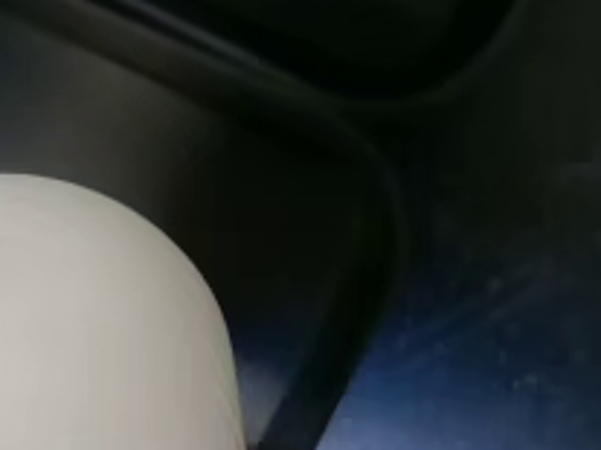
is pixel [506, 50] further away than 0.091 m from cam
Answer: Yes
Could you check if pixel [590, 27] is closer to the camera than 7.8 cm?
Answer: No
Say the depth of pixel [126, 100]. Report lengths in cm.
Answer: 18.1 cm
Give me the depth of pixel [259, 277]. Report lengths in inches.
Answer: 7.1 in
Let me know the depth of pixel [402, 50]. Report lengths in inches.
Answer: 6.9 in
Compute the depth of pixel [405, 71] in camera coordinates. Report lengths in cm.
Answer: 17.5 cm
